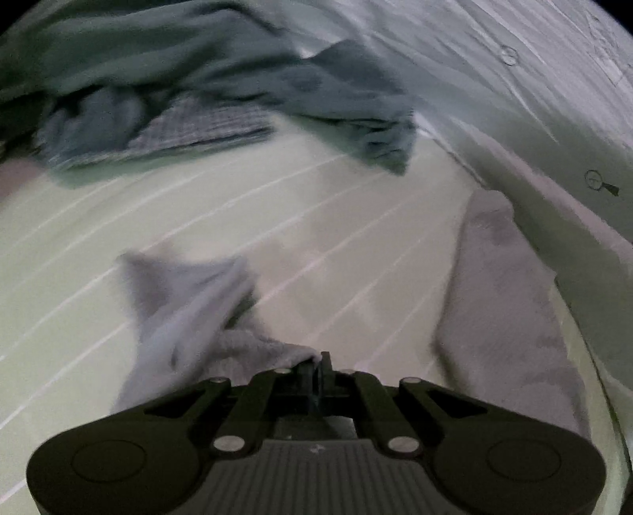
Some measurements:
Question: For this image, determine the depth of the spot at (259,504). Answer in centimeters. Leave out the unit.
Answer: 4

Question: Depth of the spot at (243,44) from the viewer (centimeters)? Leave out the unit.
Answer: 22

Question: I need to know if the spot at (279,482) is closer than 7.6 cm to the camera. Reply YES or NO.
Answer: YES

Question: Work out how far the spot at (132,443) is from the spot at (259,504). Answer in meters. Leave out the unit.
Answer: 0.03

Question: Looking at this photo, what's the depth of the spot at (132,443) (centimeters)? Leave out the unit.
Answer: 5

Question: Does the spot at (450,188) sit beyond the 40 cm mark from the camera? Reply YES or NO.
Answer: NO

